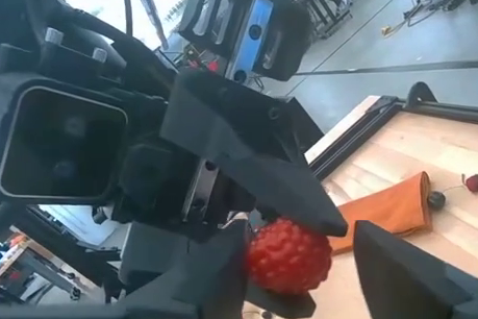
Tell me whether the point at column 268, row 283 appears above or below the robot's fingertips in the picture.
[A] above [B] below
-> [B]
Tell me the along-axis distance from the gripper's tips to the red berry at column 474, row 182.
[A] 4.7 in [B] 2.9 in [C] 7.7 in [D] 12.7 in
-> [D]
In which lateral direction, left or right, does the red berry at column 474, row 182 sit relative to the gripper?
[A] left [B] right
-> [B]
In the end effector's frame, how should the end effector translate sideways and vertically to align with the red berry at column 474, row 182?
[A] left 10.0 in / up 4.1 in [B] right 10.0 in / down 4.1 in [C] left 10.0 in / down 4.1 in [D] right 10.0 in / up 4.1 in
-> [B]
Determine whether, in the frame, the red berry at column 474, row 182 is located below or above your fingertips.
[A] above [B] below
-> [A]
